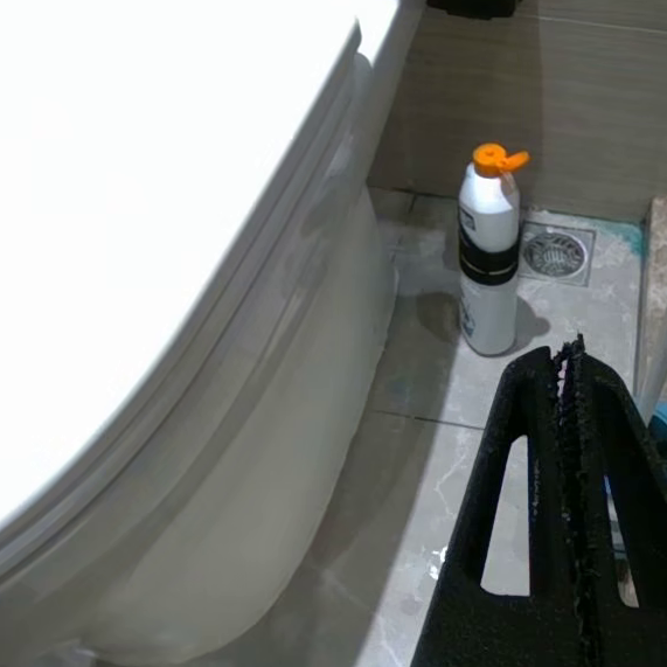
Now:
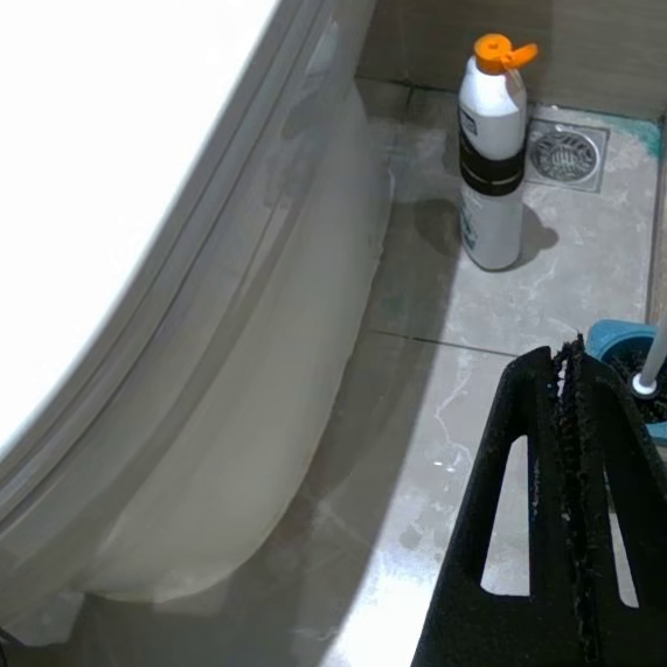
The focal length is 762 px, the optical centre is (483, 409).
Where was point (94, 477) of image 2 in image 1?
[130, 509]
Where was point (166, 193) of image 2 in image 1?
[210, 261]
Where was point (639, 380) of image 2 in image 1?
hidden
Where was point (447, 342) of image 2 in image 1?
[447, 421]
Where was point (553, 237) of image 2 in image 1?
[545, 326]
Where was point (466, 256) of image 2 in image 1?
[465, 343]
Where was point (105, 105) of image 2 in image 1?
[160, 191]
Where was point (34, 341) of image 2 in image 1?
[92, 381]
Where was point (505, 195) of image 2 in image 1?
[500, 285]
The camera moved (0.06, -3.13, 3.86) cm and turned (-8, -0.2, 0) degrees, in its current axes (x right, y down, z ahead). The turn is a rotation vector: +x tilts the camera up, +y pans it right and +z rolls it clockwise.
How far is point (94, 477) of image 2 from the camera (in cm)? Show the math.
Match in image 1: (130, 509)
Lens distortion: small
Without the rotation = (130, 509) rotated by (8, 0.2, 0) degrees = (136, 402)
Disparity in y = 402 - 477 = -75 px
Pixels from centre = 402 - 409 = -7 px
Depth = (focal length * move down - pixels from centre * move ahead) / disparity = (762 * (-3.13) - (-7) * 3.86) / (-75) = (-2385.06 - (-27.02)) / (-75) = -2358.04 / (-75) = 31.4 cm
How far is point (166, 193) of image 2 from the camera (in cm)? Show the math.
Match in image 1: (210, 261)
Lens distortion: small
Without the rotation = (210, 261) rotated by (8, 0.2, 0) degrees = (203, 147)
Disparity in y = 147 - 193 = -46 px
Pixels from centre = 147 - 409 = -262 px
Depth = (focal length * move down - pixels from centre * move ahead) / disparity = (762 * (-3.13) - (-262) * 3.86) / (-46) = (-2385.06 - (-1011.32)) / (-46) = -1373.74 / (-46) = 29.9 cm
